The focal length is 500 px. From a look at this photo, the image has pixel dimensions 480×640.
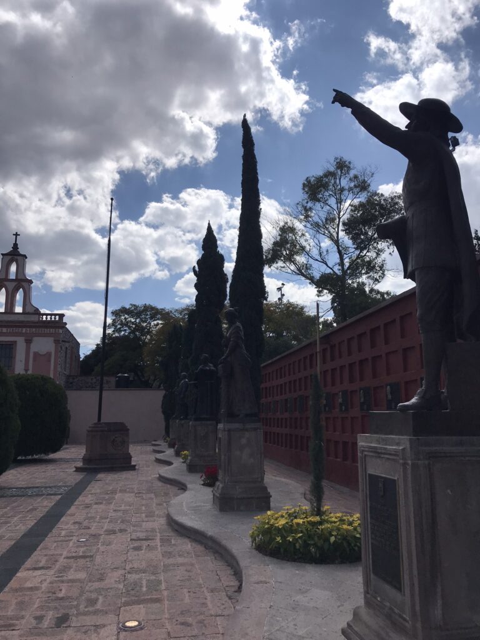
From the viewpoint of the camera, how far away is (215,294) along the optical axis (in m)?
22.3

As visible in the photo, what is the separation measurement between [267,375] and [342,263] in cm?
668

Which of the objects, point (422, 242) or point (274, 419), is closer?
point (422, 242)

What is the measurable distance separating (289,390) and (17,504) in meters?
10.2

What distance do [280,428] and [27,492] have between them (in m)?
9.85

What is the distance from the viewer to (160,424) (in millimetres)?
37344

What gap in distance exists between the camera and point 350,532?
5.35 meters

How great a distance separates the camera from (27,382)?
1947cm

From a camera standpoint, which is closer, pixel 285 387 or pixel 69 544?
pixel 69 544

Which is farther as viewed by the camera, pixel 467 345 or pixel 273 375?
pixel 273 375

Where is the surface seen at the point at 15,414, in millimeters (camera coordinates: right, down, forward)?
(-5587, 2361, 12492)

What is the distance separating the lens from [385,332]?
10398 mm

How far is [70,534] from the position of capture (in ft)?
23.9

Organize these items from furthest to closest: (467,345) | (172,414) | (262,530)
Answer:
(172,414)
(262,530)
(467,345)

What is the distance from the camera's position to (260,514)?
26.0 feet

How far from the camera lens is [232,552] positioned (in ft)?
18.7

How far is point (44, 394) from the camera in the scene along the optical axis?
768 inches

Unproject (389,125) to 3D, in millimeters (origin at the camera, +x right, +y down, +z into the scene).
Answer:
(1003, -1300, 3357)

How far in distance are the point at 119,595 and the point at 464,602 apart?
3.28 metres

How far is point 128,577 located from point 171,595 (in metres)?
0.75

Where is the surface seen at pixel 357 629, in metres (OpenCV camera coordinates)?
(0.75, 1.97, 3.19)

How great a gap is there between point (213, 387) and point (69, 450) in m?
15.1

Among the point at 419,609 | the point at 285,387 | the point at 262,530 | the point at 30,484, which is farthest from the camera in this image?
the point at 285,387
